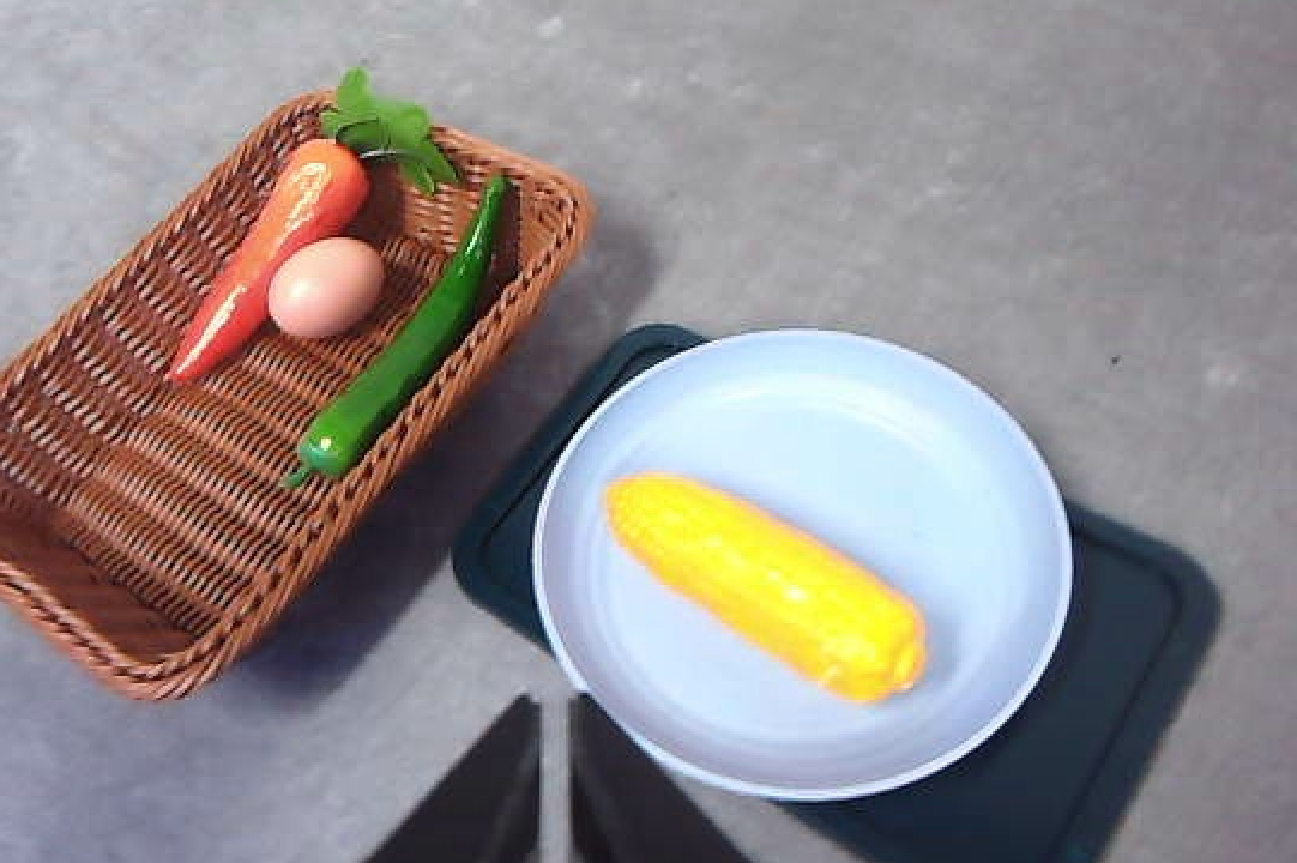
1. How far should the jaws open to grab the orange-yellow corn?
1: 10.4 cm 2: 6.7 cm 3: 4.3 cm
3
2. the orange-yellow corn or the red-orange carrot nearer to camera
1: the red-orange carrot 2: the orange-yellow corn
2
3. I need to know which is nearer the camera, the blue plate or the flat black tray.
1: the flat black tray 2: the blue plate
1
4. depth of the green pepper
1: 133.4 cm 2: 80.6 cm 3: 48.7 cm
3
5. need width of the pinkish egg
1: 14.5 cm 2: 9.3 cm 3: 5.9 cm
3
